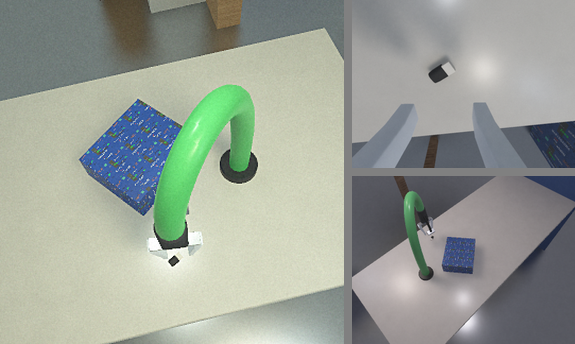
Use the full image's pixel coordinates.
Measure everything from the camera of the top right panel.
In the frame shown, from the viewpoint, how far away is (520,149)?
1.489 meters

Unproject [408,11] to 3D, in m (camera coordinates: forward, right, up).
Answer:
(0.109, -0.056, 0.074)

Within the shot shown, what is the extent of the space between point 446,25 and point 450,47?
0.023m

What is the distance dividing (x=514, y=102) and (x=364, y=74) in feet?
0.716

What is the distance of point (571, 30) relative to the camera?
0.419ft

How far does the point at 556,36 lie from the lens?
0.130 m

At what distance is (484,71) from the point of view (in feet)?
0.486

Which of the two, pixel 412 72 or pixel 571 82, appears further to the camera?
pixel 571 82

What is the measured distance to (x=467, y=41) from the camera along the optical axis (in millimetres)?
127

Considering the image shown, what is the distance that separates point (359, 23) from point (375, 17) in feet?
0.061

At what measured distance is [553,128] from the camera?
3.112 ft

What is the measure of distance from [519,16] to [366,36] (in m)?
0.170

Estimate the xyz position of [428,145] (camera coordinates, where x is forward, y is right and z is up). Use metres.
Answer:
(1.173, -0.367, -0.648)

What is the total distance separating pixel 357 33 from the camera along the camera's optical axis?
117mm

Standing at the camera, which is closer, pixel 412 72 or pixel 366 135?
pixel 412 72

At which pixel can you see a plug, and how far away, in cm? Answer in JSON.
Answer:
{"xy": [442, 71], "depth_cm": 13.0}

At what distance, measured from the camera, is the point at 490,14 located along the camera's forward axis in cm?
11.5
